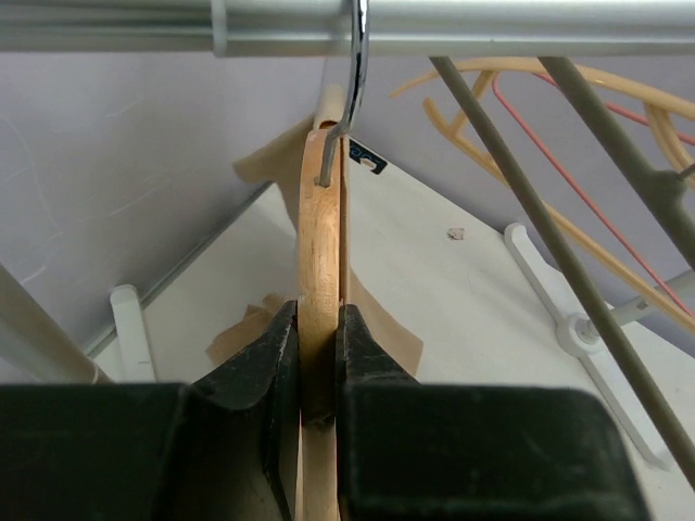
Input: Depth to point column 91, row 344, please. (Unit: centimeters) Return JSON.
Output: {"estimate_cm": 50.5}
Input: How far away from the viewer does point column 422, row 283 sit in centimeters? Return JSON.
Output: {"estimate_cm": 61.0}
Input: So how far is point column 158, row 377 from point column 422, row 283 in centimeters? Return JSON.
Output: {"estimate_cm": 36.4}
